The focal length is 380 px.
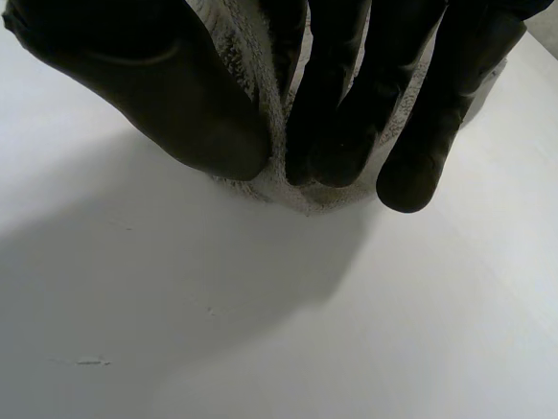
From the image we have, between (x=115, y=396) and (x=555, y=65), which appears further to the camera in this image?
(x=555, y=65)

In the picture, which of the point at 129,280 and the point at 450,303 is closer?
the point at 129,280

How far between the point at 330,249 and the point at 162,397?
78 millimetres

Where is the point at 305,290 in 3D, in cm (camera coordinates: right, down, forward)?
(0.9, 2.9, 13.5)

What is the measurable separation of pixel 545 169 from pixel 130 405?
330 millimetres

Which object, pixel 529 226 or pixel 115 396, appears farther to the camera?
pixel 529 226

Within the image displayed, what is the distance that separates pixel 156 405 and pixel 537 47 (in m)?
0.669

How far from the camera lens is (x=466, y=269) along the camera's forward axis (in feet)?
0.592

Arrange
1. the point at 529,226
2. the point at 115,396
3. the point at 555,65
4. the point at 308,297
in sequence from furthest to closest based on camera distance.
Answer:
the point at 555,65 > the point at 529,226 > the point at 308,297 > the point at 115,396

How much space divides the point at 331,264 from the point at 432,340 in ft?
0.170

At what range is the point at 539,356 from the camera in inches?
6.78

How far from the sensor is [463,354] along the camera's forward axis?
0.152 m

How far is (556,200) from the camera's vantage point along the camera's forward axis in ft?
0.887

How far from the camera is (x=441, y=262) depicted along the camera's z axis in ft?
0.575

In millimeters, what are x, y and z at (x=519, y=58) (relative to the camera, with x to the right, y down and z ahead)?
(298, -187, 459)

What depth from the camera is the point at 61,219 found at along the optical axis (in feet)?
0.375

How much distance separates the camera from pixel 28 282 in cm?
10.2

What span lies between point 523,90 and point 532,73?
0.086 m

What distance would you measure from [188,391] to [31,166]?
84 mm

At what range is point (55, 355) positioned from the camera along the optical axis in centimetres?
9.7

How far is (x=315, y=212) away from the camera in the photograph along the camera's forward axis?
6.11 inches

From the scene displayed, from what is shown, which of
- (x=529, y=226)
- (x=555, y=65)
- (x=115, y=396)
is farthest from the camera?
(x=555, y=65)

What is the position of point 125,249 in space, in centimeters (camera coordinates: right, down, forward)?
(-4.7, 1.2, 11.7)
